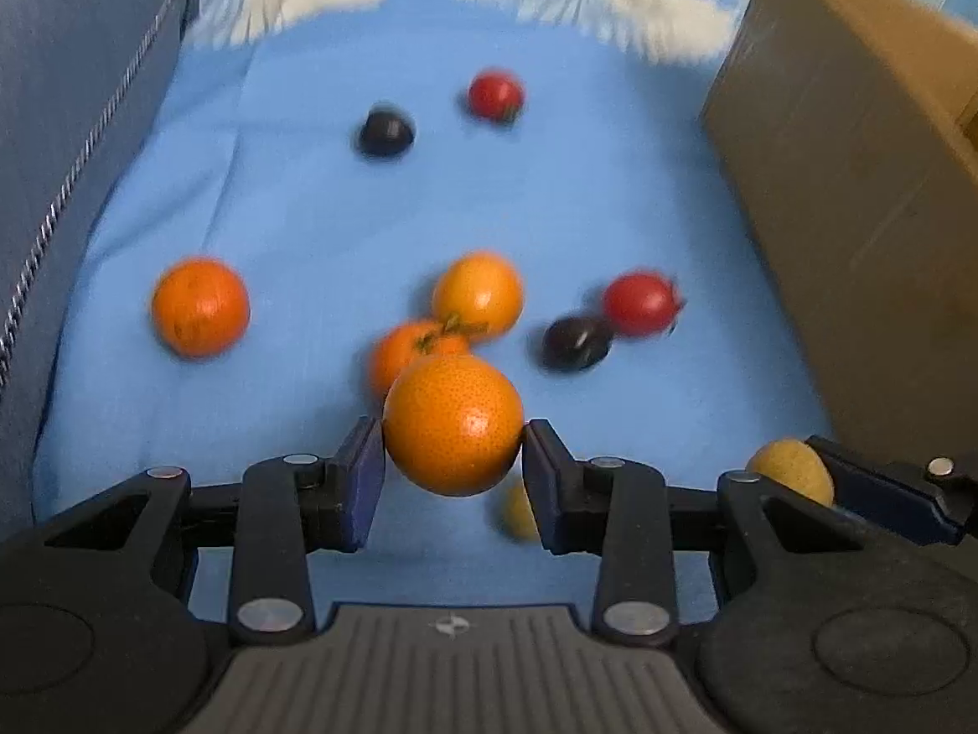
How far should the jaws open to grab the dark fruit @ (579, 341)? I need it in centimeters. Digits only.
3
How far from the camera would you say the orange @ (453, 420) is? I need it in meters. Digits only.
0.14
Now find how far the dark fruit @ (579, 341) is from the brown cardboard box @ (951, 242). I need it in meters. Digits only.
0.16
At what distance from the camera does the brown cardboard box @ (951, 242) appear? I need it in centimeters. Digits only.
19
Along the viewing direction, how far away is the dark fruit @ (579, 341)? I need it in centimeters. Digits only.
25
